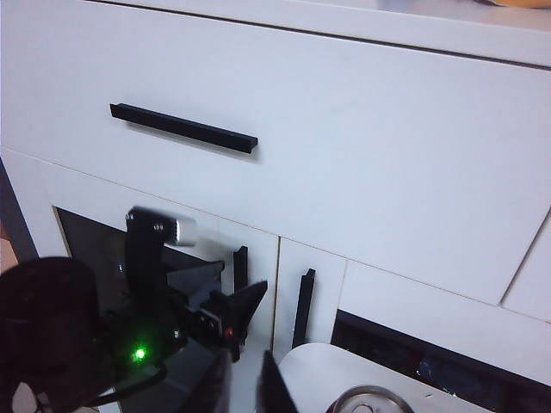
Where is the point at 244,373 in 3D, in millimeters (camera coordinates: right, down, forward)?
(-50, 232, 541)

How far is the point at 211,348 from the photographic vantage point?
0.314m

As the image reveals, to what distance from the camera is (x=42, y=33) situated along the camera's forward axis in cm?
37.2

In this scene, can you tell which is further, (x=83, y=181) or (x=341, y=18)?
(x=83, y=181)

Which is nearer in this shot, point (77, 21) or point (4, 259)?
point (77, 21)

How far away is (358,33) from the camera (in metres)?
0.272

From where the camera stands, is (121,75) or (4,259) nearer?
(121,75)

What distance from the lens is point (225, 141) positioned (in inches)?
13.37

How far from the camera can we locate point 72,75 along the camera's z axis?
0.385 m

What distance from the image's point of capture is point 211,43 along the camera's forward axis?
0.314m

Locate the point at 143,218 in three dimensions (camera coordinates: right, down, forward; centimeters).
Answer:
(-10.8, 1.0, 31.0)

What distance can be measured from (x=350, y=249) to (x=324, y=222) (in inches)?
1.45

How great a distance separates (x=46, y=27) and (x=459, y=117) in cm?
37.1

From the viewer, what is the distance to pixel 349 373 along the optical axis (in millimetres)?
403

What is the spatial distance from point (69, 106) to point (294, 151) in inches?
9.80

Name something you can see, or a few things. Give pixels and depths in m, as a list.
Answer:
- table [345,369]: 0.407 m
- horizontal black handle [184,127]: 0.351 m

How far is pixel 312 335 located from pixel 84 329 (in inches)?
10.58

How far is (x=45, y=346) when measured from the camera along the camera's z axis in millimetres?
231
